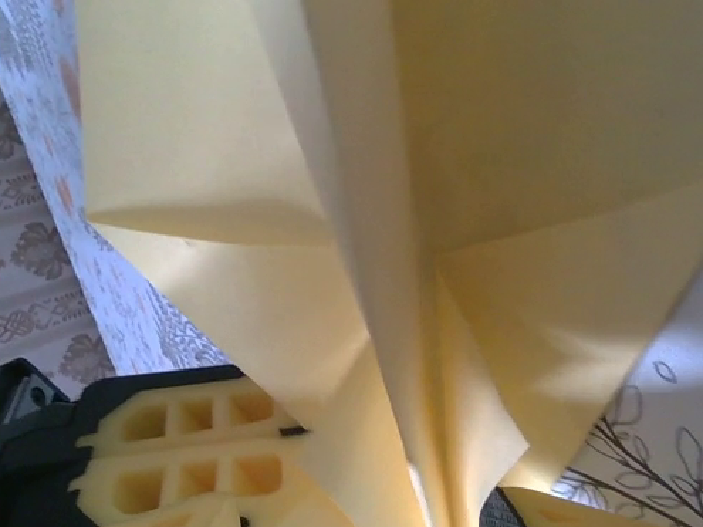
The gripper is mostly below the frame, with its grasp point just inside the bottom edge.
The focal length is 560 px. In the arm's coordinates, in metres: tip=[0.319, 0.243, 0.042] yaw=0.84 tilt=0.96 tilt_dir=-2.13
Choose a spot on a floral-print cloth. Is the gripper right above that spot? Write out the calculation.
Floral-print cloth: pixel (699, 449)
Going straight down, the gripper lands at: (414, 483)
Error right in the image ≈ 0.032 m
Error up in the image ≈ 0.024 m
Image right, in the arm's axes = (cos(yaw), sin(yaw)) = (cos(0.84), sin(0.84)) = (0.667, 0.745)
Image up, in the arm's axes = (-sin(yaw), cos(yaw)) = (-0.745, 0.667)
Move = error right · image right + error up · image up = 0.032 · (0.667, 0.745) + 0.024 · (-0.745, 0.667) = (0.003, 0.040) m
Target = tip + move = (0.319, 0.243) + (0.003, 0.040) = (0.322, 0.283) m
Length of the move = √(0.003² + 0.040²) = 0.040 m
Lined up (within 0.02 m)? 0.040 ≥ 0.02, so no
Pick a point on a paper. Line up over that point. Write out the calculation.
Paper: pixel (431, 191)
Going straight down, the gripper lands at: (414, 483)
Error right in the image ≈ -0.012 m, ignoring height (the point only appears right of the landing spot because of the viewpoint)
Error up in the image ≈ 0.048 m
Image right, in the arm's axes = (cos(yaw), sin(yaw)) = (cos(0.84), sin(0.84)) = (0.667, 0.745)
Image up, in the arm's axes = (-sin(yaw), cos(yaw)) = (-0.745, 0.667)
Move = error right · image right + error up · image up = -0.012 · (0.667, 0.745) + 0.048 · (-0.745, 0.667) = (-0.044, 0.023) m
Target = tip + move = (0.319, 0.243) + (-0.044, 0.023) = (0.275, 0.266) m
Length of the move = √((-0.044)² + 0.023²) = 0.050 m
Already lined up (within 0.02 m)? 0.050 ≥ 0.02, so no
